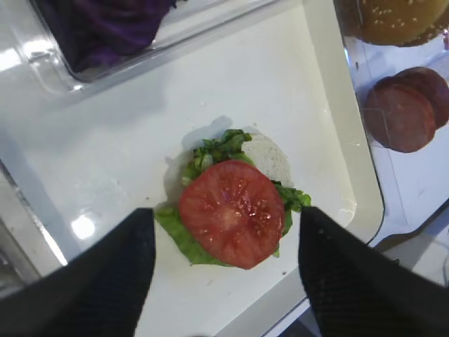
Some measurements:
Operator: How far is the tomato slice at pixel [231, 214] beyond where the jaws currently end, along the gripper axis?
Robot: Around 97 millimeters to go.
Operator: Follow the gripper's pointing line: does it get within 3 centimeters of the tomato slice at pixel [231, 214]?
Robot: No
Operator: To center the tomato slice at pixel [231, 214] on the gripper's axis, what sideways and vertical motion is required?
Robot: The gripper should go 4 millimeters right and 53 millimeters down.
